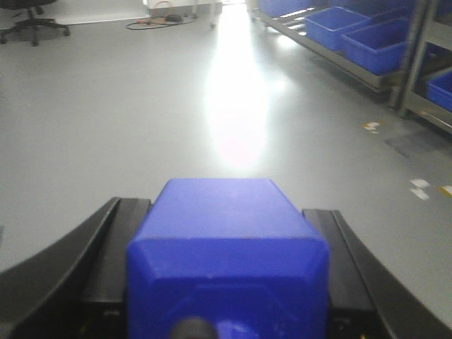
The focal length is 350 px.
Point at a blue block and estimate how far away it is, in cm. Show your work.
Position in the image: (223, 252)
Opposite edges: (127, 258), (328, 258)
Span in the image = 328 − 127 = 201 px
True span ≈ 4.5 cm
Depth = focal length × true span ÷ span in the image = 350 × 4.5 ÷ 201 = 7.8 cm
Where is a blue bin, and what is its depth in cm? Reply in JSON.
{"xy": [325, 25], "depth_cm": 262.0}
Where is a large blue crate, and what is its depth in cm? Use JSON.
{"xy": [440, 86], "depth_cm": 184.5}
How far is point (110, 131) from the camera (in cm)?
201.5
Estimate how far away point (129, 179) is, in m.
1.669
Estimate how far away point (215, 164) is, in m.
1.769
